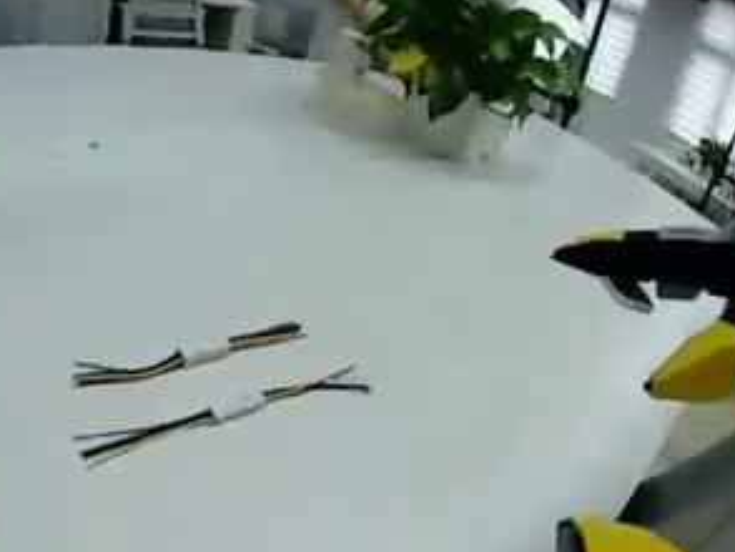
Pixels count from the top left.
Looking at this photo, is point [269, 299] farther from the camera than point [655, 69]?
No.
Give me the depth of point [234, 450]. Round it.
26 cm.
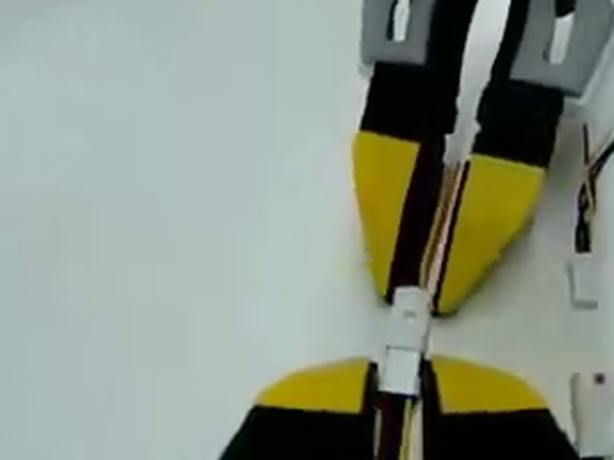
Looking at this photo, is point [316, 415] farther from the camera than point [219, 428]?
No.
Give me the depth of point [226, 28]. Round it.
30 cm.
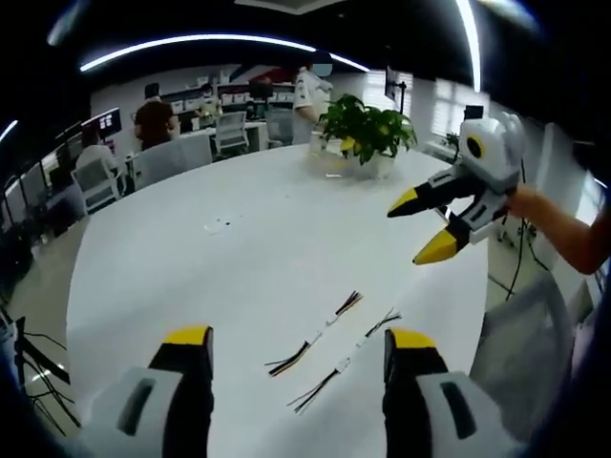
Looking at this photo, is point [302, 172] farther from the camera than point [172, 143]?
No.
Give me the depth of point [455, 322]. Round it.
25 cm.
